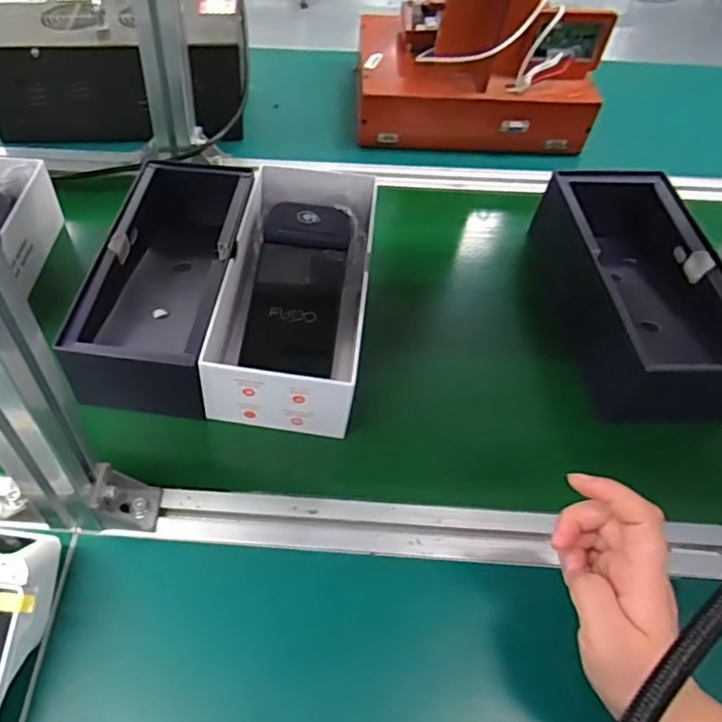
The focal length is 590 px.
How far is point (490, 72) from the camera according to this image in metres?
0.72

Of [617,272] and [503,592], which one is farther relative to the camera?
[617,272]

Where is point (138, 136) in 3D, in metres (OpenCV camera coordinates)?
(-0.278, -0.274, 0.717)

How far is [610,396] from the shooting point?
51.9 cm

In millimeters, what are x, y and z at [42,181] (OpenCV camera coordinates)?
(-319, -177, 563)

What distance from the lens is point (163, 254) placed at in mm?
572

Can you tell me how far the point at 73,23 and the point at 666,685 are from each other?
80.8cm

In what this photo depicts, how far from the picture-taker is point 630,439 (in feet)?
1.73

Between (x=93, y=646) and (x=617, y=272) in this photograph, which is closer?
(x=93, y=646)

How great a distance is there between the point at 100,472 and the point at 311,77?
61.0 cm

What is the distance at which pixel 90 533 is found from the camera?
40.0 centimetres

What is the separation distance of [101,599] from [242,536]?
10.7 centimetres

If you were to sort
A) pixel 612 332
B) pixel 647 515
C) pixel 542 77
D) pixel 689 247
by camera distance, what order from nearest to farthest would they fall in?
pixel 647 515 < pixel 612 332 < pixel 689 247 < pixel 542 77

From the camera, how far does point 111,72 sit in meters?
0.68

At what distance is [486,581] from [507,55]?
0.58m

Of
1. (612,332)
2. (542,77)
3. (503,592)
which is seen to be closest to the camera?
(503,592)

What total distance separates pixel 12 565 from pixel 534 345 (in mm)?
542

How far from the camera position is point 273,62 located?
80.1 centimetres

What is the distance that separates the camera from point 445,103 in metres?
0.73

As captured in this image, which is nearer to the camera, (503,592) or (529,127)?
(503,592)

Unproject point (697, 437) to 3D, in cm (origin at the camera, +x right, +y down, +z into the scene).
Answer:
(26.8, 6.6, 52.5)

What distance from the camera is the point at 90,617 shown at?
0.36m

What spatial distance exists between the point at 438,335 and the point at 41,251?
521mm
